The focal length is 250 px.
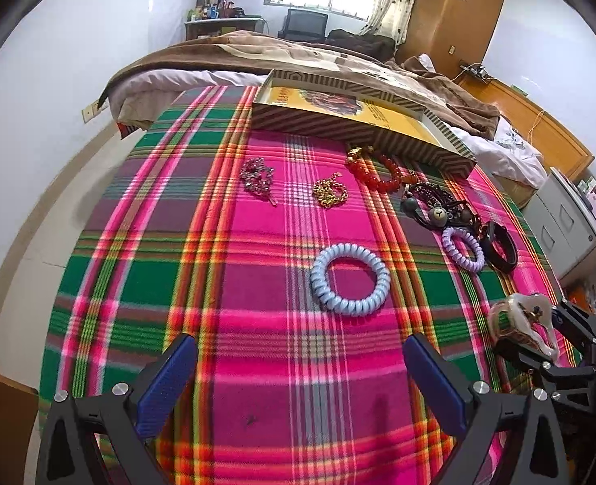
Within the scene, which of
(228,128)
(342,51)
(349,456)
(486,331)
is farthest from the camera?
(342,51)

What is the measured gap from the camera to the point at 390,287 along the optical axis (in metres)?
0.16

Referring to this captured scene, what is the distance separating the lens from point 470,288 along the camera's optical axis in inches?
6.90

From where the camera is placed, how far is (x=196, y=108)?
0.31 metres

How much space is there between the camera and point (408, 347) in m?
0.10

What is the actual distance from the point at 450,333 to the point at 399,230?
3.81 inches

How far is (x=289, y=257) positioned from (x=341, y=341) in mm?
65

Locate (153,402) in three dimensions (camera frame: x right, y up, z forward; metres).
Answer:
(-0.050, -0.052, 0.060)

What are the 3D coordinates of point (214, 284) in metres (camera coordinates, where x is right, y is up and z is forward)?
(-0.051, -0.025, 0.143)

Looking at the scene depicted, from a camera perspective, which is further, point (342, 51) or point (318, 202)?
point (342, 51)

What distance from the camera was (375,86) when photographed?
2.638 ft

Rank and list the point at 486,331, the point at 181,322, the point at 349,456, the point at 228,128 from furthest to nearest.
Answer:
the point at 228,128, the point at 486,331, the point at 181,322, the point at 349,456

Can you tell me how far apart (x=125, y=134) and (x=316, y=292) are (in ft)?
3.15

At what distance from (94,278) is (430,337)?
0.23 m

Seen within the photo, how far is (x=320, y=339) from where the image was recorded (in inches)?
5.17

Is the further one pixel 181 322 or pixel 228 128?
pixel 228 128

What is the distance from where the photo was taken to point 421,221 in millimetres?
216

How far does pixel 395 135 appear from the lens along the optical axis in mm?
270

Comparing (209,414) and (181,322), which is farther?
(181,322)

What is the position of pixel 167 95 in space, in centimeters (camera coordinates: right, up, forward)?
(-38.8, 44.6, 57.1)

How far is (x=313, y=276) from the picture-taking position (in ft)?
0.50

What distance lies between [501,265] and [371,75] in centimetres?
118.6

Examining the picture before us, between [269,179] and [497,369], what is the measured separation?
245 millimetres
